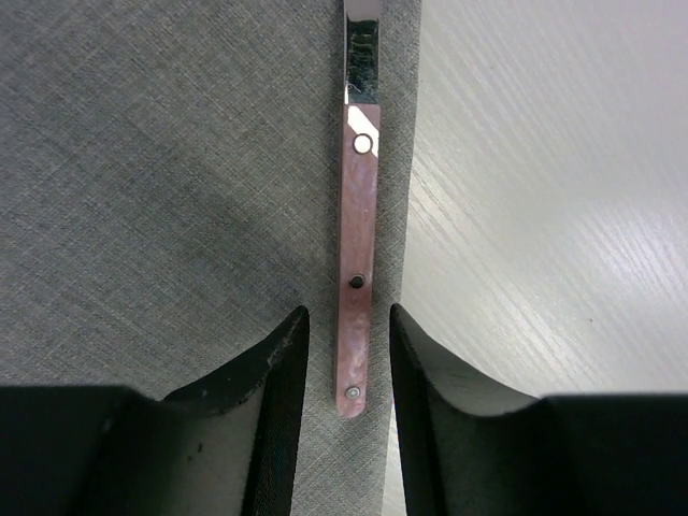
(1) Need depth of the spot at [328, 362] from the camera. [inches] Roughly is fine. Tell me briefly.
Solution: The distance between the lens and the spot at [328, 362] is 6 inches.
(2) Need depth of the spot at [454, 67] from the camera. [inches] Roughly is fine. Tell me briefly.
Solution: The distance between the lens and the spot at [454, 67] is 6 inches.
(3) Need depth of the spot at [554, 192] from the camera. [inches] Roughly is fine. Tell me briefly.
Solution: The distance between the lens and the spot at [554, 192] is 7 inches.
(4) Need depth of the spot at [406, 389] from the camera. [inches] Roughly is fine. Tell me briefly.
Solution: The distance between the lens and the spot at [406, 389] is 3 inches.
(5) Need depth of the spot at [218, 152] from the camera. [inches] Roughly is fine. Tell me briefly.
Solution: The distance between the lens and the spot at [218, 152] is 5 inches.
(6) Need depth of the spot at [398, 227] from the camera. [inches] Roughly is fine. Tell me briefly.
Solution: The distance between the lens and the spot at [398, 227] is 6 inches.
